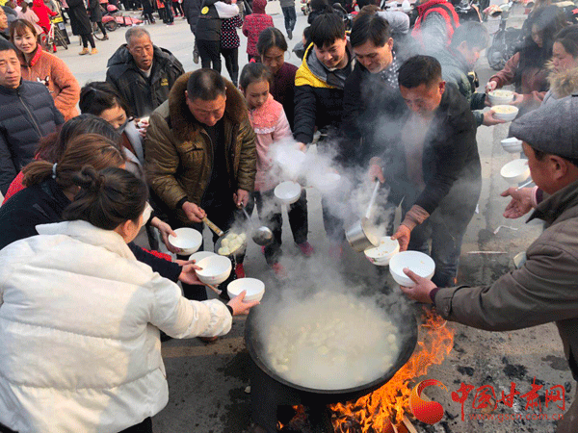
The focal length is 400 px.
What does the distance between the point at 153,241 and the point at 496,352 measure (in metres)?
2.86

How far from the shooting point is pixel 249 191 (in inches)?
138

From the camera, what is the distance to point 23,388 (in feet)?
5.11

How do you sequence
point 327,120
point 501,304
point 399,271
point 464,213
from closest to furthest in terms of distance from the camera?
point 501,304, point 399,271, point 464,213, point 327,120

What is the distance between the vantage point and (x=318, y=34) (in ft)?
10.9

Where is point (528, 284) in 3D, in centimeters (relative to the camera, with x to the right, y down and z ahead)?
(94, 27, 158)

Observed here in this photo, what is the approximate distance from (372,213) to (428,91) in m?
1.24

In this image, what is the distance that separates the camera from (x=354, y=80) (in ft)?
11.0

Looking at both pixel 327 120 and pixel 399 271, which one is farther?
pixel 327 120

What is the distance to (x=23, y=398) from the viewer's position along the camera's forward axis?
155 cm

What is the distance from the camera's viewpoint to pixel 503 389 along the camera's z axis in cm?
286

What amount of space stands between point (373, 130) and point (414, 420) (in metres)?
2.29

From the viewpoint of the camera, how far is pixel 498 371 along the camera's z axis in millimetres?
2984

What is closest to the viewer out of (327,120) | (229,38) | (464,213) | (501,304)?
(501,304)

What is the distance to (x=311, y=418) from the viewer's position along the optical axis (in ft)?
8.48

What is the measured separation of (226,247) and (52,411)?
1.65 meters

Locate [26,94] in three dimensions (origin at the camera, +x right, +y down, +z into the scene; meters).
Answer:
(-2.27, -1.05, 3.47)

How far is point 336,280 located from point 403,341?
69cm

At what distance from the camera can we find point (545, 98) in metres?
3.16

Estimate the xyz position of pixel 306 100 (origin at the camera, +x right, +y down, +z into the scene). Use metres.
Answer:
(0.17, -1.07, 3.72)

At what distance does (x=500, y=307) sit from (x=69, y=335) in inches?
69.0
